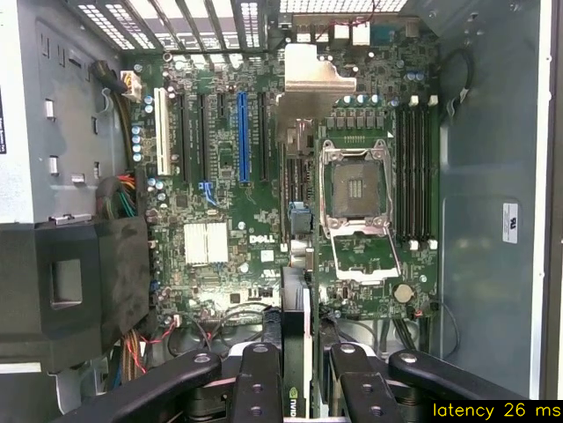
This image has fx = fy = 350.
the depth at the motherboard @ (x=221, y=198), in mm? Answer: 361 millimetres
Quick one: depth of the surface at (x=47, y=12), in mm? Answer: 238 millimetres
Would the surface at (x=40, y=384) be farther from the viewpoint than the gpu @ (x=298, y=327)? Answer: yes
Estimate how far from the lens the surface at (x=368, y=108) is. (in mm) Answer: 360 millimetres
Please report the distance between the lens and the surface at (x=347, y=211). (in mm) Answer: 365 millimetres
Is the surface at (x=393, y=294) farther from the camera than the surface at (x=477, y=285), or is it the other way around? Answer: the surface at (x=393, y=294)
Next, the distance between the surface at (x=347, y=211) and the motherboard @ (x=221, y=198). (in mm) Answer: 133 millimetres
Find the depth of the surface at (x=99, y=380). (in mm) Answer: 291 millimetres
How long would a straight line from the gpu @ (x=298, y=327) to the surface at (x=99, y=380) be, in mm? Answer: 247 millimetres
